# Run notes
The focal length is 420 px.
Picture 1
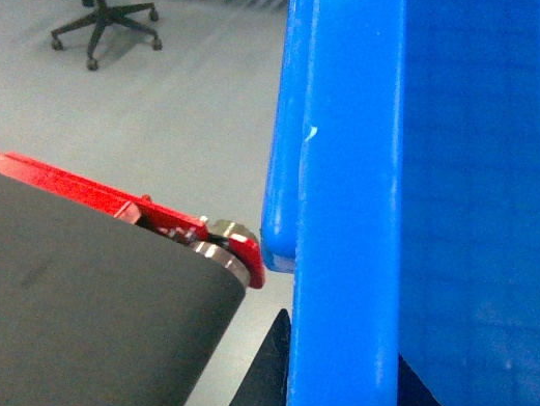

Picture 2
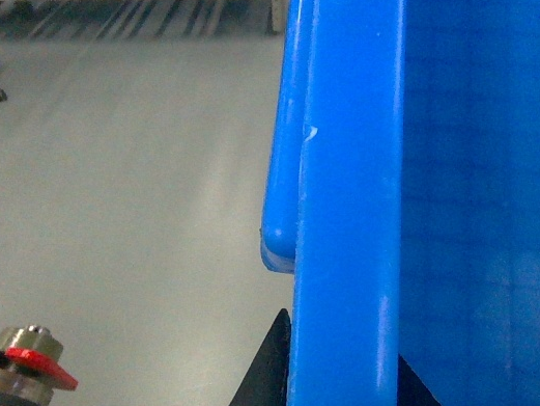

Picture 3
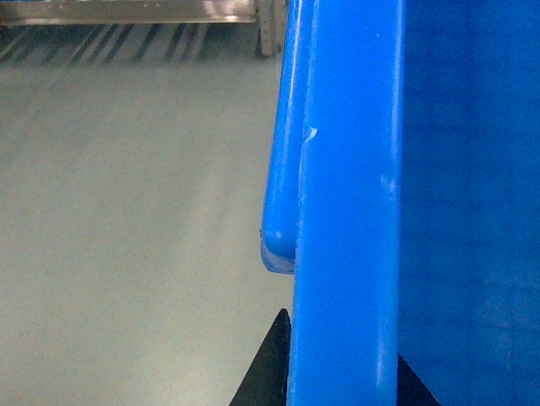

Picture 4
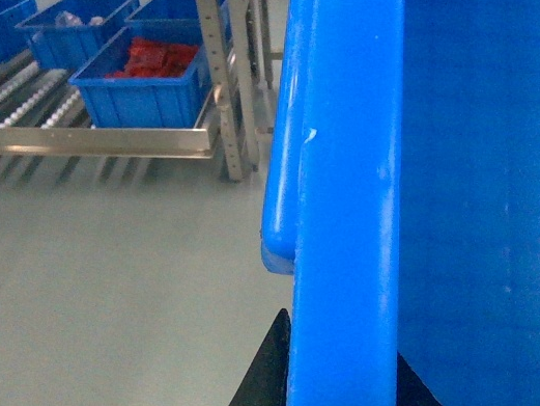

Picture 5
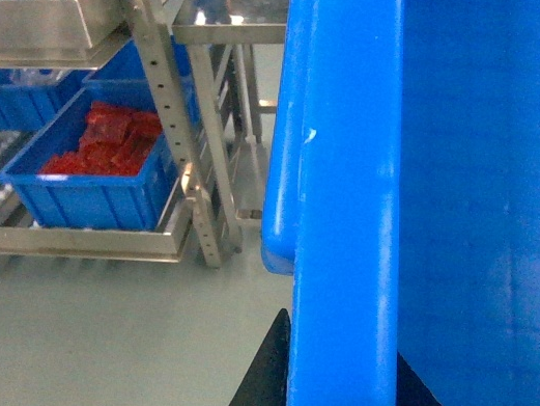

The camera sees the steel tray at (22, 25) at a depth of sixty-six centimetres.
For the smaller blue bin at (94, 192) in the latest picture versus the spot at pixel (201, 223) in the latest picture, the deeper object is the spot at pixel (201, 223) in the latest picture.
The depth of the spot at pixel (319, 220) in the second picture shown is six centimetres.
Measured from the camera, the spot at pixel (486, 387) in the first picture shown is nineteen centimetres away.
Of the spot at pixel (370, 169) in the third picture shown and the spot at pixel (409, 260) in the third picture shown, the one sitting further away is the spot at pixel (409, 260) in the third picture shown.
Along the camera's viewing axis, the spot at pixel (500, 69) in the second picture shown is twenty-four centimetres out.
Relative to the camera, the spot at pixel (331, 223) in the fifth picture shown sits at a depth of seven centimetres.
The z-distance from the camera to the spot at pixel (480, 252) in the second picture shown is twenty-one centimetres.
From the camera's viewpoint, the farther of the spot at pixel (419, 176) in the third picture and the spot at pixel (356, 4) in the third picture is the spot at pixel (419, 176) in the third picture.
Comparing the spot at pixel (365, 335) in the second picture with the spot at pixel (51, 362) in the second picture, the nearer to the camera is the spot at pixel (365, 335) in the second picture.
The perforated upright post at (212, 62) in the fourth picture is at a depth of one hundred twenty-four centimetres.
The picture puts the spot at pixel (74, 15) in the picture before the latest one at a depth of one hundred ninety-one centimetres.
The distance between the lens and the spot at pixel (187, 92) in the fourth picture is one hundred twenty-two centimetres.
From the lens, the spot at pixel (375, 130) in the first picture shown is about seven centimetres away.
